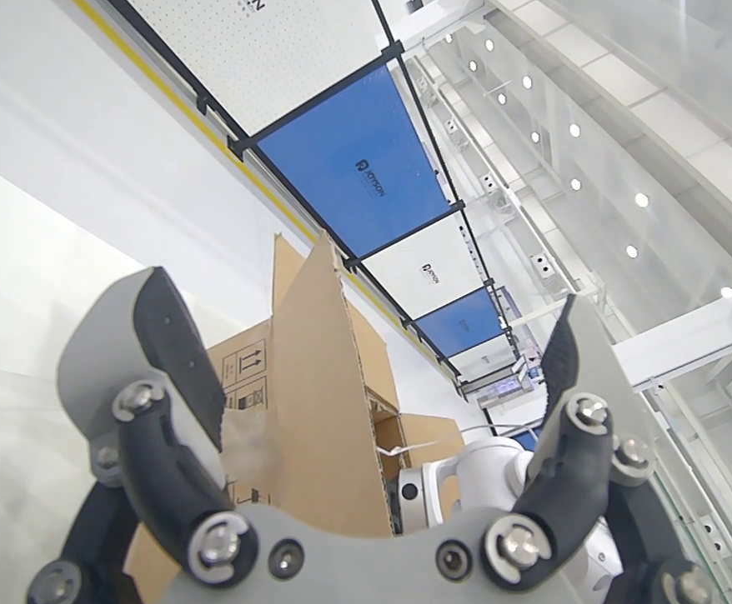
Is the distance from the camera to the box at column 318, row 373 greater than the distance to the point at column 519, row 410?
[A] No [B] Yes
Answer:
A
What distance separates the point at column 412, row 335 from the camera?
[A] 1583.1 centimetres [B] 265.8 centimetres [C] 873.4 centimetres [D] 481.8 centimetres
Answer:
D
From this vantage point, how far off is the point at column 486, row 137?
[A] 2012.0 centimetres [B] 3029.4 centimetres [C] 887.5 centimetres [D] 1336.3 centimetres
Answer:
C
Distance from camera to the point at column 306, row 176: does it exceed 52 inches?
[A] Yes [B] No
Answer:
A
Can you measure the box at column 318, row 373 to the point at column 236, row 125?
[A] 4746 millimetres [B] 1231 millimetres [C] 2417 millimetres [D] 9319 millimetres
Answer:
C
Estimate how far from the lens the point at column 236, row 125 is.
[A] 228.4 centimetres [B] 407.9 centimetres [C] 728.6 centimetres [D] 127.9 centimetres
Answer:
A
